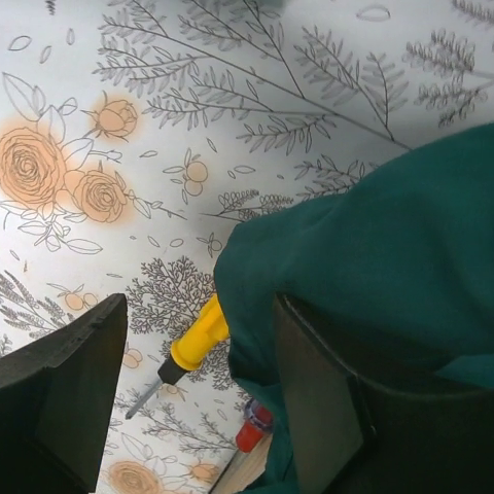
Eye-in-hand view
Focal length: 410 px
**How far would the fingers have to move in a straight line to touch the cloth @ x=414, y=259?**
7.3 cm

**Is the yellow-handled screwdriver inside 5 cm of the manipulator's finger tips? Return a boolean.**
True

